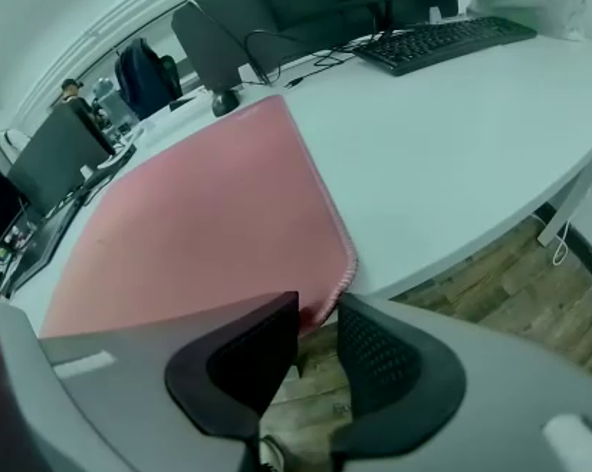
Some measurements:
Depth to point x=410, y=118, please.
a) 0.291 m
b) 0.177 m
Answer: b)
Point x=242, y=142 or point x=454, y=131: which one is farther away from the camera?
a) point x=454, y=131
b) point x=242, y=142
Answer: b)
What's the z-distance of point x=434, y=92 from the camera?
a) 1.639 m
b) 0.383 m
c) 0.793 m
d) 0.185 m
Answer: d)
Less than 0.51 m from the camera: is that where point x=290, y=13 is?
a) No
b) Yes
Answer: b)
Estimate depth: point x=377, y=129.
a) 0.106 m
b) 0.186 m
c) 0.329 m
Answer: b)
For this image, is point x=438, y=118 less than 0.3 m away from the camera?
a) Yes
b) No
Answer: a)
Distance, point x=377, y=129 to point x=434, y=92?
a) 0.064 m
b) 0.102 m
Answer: b)
